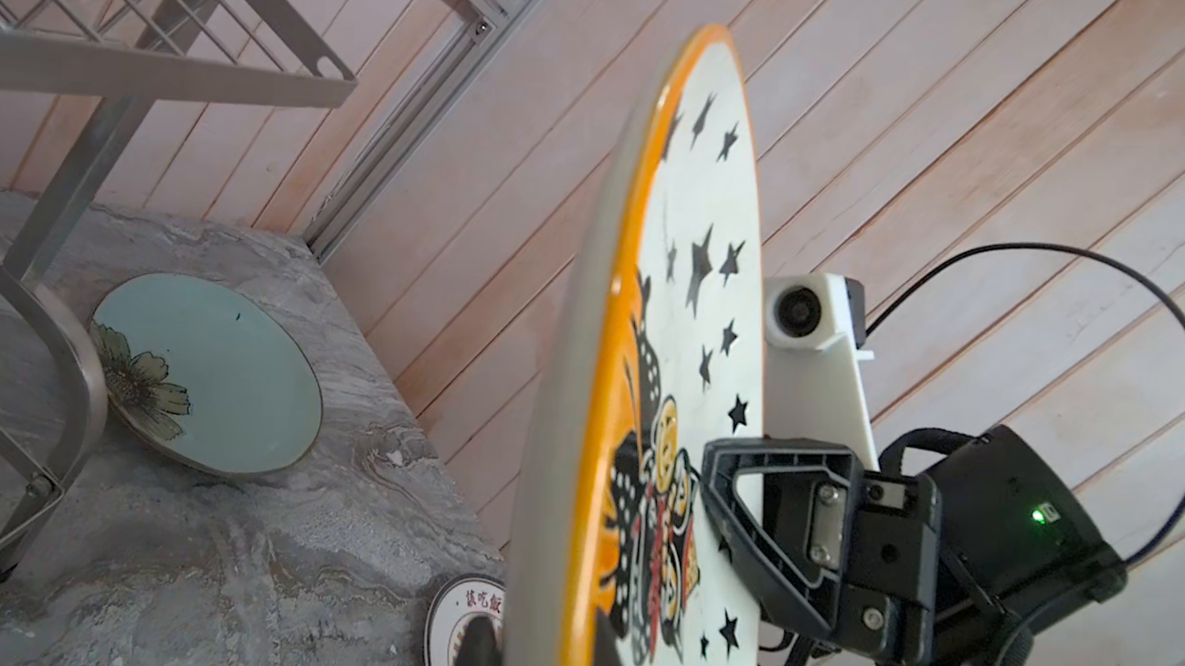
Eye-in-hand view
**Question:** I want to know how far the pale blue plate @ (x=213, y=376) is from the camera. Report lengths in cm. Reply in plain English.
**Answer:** The distance between the lens and the pale blue plate @ (x=213, y=376) is 51.7 cm.

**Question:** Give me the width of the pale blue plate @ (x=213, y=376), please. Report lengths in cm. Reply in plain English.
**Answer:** The pale blue plate @ (x=213, y=376) measures 19.3 cm across.

